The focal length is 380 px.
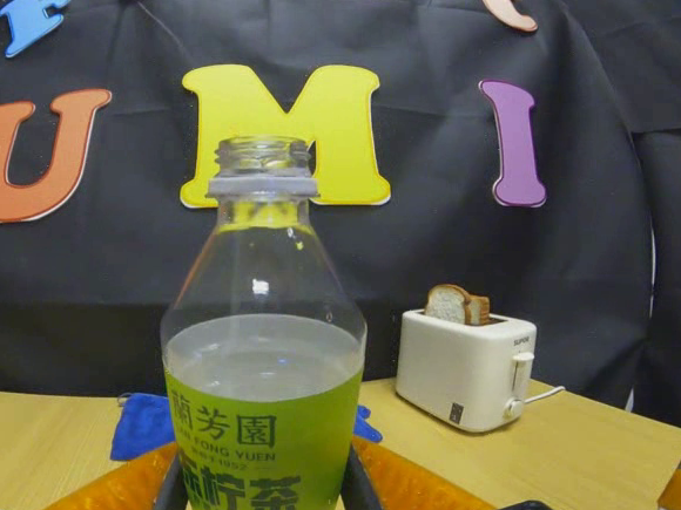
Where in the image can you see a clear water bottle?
(264, 376)

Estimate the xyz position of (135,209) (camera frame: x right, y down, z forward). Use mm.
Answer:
(-297, -83, 484)

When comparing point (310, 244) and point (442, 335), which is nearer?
point (310, 244)

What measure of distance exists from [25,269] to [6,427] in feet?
0.913

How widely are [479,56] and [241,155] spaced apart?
859mm

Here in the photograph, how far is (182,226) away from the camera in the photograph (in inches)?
19.77

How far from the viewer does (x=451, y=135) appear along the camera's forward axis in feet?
2.138

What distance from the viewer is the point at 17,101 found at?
43.3 cm

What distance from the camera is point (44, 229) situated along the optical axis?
433 millimetres

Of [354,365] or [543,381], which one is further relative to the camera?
[543,381]

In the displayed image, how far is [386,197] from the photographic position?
0.599 metres

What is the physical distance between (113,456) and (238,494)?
1.172ft

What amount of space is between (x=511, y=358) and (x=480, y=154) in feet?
1.437

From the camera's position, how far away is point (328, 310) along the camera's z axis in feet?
0.309

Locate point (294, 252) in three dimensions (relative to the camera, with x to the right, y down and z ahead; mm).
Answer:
(-12, -1, 95)

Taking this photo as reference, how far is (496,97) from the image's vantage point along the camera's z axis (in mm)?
679

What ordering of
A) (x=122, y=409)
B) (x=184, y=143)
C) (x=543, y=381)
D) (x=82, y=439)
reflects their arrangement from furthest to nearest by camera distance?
(x=543, y=381)
(x=184, y=143)
(x=122, y=409)
(x=82, y=439)

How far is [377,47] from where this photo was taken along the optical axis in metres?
0.628
